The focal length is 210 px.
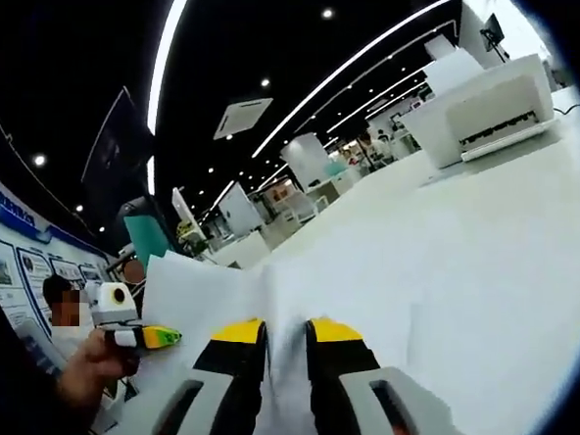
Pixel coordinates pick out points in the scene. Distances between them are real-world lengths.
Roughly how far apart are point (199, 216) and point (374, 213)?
206.35 inches

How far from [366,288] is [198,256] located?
3.203 m

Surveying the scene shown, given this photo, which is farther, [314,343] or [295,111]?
[295,111]

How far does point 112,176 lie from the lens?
0.624 meters

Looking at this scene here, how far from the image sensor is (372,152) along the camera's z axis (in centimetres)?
378.7

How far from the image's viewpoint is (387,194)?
0.478 metres

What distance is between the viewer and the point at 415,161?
0.644 meters

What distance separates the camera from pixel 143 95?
1.682 m

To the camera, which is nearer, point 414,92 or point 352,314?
point 352,314

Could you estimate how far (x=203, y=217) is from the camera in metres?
5.021

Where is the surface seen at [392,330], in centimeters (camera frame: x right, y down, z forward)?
(7.5, 8.1, 12.0)

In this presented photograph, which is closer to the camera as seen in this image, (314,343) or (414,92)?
(314,343)

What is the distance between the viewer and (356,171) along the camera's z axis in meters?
3.728

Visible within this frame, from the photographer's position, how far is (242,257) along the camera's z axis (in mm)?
1971

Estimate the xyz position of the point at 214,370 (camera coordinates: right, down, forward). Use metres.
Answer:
(-0.028, 0.057, 0.057)

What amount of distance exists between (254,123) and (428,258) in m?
4.053

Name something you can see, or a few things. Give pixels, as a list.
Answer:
- printer (488, 112)
- table (522, 234)

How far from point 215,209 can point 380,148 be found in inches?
165.59
